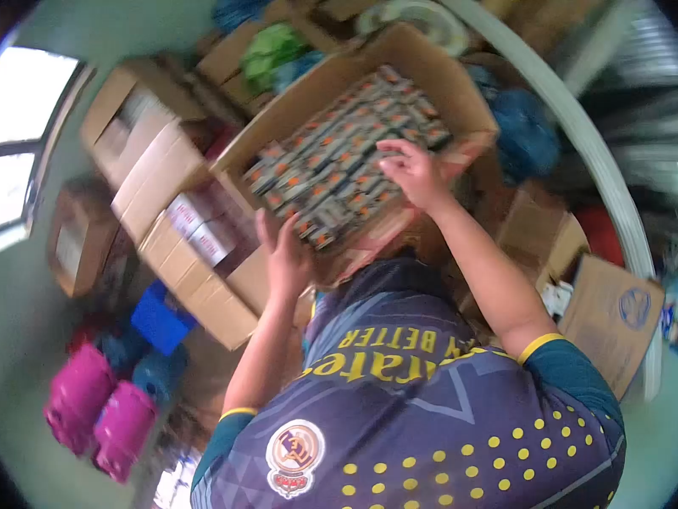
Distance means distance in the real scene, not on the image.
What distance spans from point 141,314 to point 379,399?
145.1 cm

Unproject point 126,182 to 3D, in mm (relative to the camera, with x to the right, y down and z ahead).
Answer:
(-616, -212, 546)

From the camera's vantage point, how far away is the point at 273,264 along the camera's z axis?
48.6 centimetres

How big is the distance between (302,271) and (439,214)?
0.271 m

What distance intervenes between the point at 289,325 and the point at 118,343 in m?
1.627

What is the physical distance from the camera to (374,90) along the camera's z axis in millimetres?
631

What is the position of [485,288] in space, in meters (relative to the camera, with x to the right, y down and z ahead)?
(0.231, 0.053, 0.362)

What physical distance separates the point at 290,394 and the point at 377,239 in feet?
1.217

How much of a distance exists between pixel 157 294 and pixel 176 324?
174mm

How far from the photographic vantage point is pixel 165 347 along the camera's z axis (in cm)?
108.7

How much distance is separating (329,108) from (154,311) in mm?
1219

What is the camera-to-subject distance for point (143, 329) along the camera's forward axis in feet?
3.719

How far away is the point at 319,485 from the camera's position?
14.3 cm

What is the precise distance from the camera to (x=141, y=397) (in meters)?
1.072

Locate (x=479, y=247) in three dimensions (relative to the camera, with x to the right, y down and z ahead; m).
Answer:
(0.218, -0.013, 0.364)

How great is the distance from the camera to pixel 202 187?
60.1 centimetres

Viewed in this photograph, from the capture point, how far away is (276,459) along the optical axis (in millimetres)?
167

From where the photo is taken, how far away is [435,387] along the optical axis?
0.680ft
